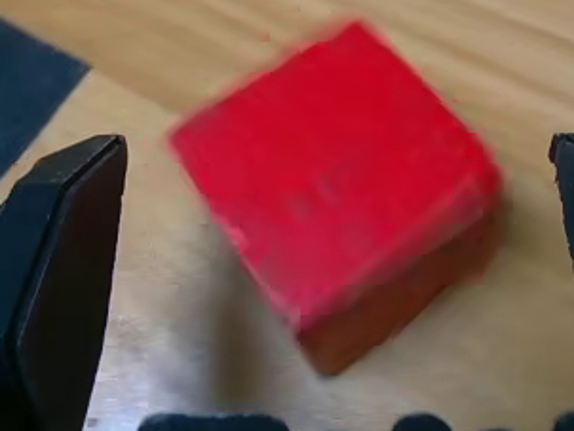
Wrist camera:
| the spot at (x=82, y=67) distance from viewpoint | 0.175 m. |
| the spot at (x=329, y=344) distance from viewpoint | 0.122 m. |
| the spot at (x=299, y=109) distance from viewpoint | 0.119 m. |
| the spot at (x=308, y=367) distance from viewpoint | 0.143 m. |
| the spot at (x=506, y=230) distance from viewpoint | 0.148 m. |
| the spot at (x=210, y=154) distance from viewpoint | 0.118 m. |
